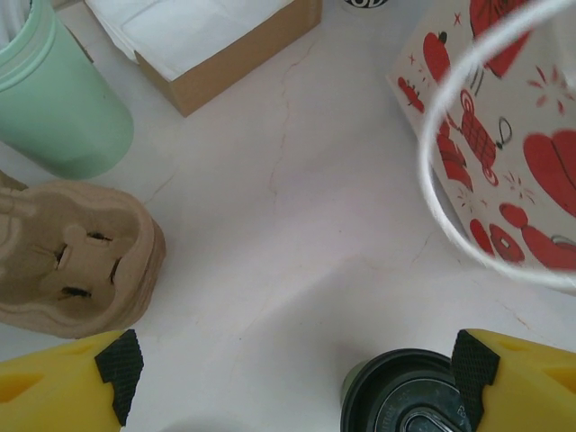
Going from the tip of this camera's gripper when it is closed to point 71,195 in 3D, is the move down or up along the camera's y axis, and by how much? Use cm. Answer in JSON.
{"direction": "up", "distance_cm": 4.9}

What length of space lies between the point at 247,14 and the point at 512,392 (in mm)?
405

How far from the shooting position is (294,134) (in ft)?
1.244

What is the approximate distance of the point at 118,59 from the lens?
410mm

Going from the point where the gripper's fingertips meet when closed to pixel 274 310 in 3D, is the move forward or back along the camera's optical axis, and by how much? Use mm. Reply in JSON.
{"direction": "forward", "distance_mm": 229}

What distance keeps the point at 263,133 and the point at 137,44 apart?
158 mm

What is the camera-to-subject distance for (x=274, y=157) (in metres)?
0.371

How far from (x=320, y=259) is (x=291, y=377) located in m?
0.107

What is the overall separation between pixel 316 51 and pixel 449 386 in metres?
0.366

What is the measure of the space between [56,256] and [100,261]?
3.3cm

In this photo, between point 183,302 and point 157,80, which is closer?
point 183,302

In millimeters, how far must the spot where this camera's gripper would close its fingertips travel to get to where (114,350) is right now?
44

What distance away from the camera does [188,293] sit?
1.074ft

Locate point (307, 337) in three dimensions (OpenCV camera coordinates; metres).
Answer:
(0.017, 0.109, 0.315)

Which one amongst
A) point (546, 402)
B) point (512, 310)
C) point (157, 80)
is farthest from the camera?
point (157, 80)

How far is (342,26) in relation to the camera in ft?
1.393

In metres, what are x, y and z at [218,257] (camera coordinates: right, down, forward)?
(-0.067, 0.040, 0.338)

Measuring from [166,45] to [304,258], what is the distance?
25.9 centimetres

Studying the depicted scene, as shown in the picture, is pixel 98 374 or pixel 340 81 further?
pixel 340 81

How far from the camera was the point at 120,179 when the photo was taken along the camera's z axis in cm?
36.4

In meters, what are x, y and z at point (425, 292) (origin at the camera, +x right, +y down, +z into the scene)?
(0.127, 0.071, 0.327)

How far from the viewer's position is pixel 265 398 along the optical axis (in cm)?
30.0

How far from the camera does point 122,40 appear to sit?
36.3 centimetres

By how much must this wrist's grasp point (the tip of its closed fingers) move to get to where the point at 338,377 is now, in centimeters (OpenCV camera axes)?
(4.2, 10.5, 21.1)

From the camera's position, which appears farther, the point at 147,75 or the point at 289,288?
the point at 147,75

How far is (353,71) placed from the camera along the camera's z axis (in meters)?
0.404

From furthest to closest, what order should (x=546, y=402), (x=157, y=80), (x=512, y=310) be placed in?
(x=157, y=80) > (x=512, y=310) > (x=546, y=402)
